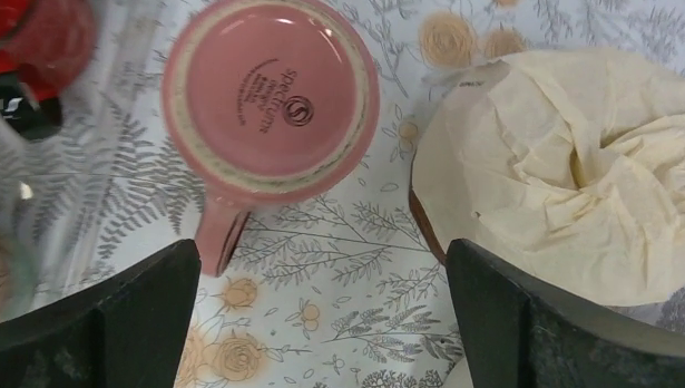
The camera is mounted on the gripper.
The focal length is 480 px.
> Find the distance between the pink mug at x=271, y=96 and the camera. (Unit: cm) Round it.
19 cm
> At what distance from the camera does the point at x=295, y=232 appear, in cm? Round it.
30 cm
> farther from camera: the point at x=238, y=48 or the point at x=94, y=282?
the point at x=94, y=282
> Would you say the point at x=324, y=105 or the point at x=362, y=1 is farther from the camera?
the point at x=362, y=1
> Camera distance of the point at x=639, y=221, in cm? Round it.
19 cm
